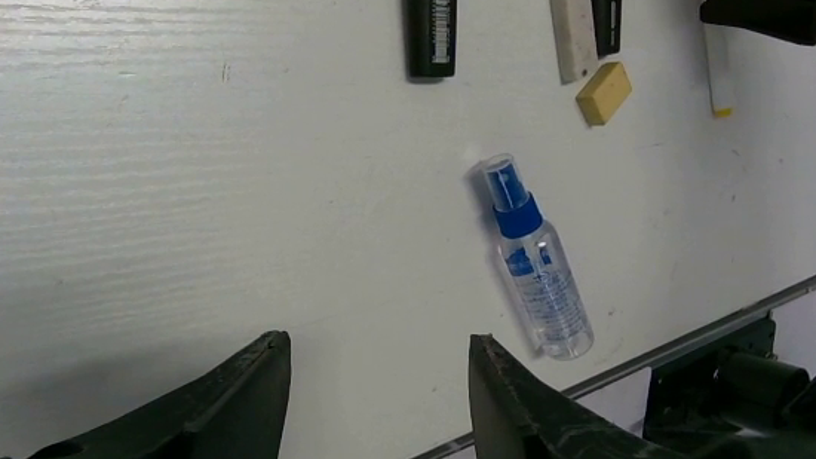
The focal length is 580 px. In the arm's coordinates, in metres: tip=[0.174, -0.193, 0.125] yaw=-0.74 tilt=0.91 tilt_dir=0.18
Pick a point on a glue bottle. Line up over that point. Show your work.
Glue bottle: pixel (536, 268)
Where the gripper would land: (214, 276)
Gap right in the picture ≈ 0.167 m
Gap up in the picture ≈ -0.012 m
Picture right, in the arm's axes = (cos(yaw), sin(yaw)) = (cos(-0.74), sin(-0.74)) = (0.738, -0.674)
Picture up, in the arm's axes = (-sin(yaw), cos(yaw)) = (0.674, 0.738)
Move = gap right × picture right + gap up × picture up = 0.167 × (0.738, -0.674) + (-0.012) × (0.674, 0.738) = (0.115, -0.121) m
Goal = tip + move = (0.174, -0.193) + (0.115, -0.121) = (0.289, -0.314) m
Distance to move = √(0.115² + (-0.121)²) = 0.167 m
Lined up before moving (within 0.02 m)? 0.167 ≥ 0.02, so no
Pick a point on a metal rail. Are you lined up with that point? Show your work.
Metal rail: pixel (677, 349)
Where the gripper would land: (214, 276)
Gap right in the picture ≈ 0.366 m
Gap up in the picture ≈ -0.102 m
Picture right, in the arm's axes = (cos(yaw), sin(yaw)) = (cos(-0.74), sin(-0.74)) = (0.738, -0.674)
Picture up, in the arm's axes = (-sin(yaw), cos(yaw)) = (0.674, 0.738)
Move = gap right × picture right + gap up × picture up = 0.366 × (0.738, -0.674) + (-0.102) × (0.674, 0.738) = (0.201, -0.322) m
Goal = tip + move = (0.174, -0.193) + (0.201, -0.322) = (0.375, -0.515) m
Distance to move = √(0.201² + (-0.322)²) = 0.380 m
Lined up (within 0.02 m)? 0.380 ≥ 0.02, so no
